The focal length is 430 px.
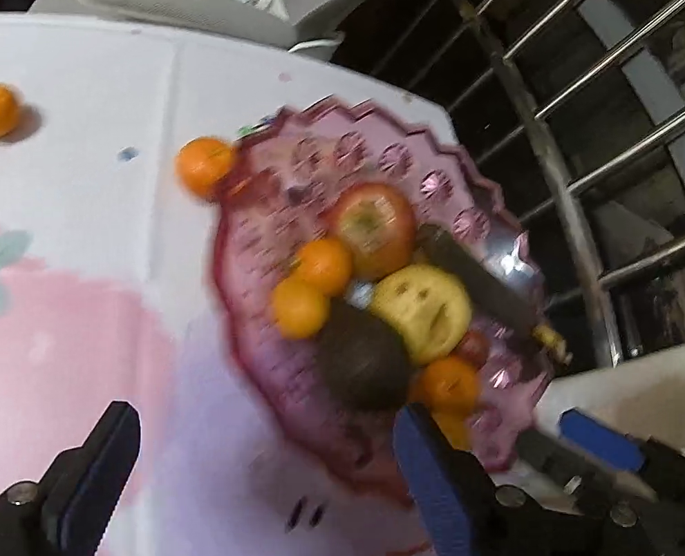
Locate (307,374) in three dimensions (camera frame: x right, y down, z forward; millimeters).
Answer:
(-20, 56, 245)

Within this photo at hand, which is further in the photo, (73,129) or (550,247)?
(550,247)

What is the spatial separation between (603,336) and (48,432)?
0.514 meters

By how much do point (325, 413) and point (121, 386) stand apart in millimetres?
118

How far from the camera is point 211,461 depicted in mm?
225

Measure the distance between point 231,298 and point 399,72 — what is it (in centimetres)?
73.3

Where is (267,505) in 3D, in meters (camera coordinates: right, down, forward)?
(-0.042, 0.140, 0.232)

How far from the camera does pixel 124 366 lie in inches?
8.62

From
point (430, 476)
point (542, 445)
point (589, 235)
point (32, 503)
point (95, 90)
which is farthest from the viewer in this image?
point (589, 235)

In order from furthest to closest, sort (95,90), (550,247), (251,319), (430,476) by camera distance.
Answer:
(550,247) → (95,90) → (251,319) → (430,476)

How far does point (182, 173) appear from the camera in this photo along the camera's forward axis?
264 mm

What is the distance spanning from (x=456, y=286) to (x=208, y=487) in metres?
0.206

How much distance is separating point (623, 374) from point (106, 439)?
351 mm

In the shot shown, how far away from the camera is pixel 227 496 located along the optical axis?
0.222 meters

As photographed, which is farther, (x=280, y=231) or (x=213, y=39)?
(x=213, y=39)

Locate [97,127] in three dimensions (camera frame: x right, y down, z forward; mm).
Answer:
(-174, -115, 261)

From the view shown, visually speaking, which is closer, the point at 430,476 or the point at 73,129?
the point at 430,476

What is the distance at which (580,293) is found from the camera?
0.449 m

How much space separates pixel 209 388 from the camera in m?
0.241

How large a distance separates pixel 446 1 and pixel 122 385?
2.568 feet

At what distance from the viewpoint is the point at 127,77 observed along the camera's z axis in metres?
0.289

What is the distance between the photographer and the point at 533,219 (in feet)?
1.701

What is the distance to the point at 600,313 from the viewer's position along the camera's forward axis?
0.420 meters
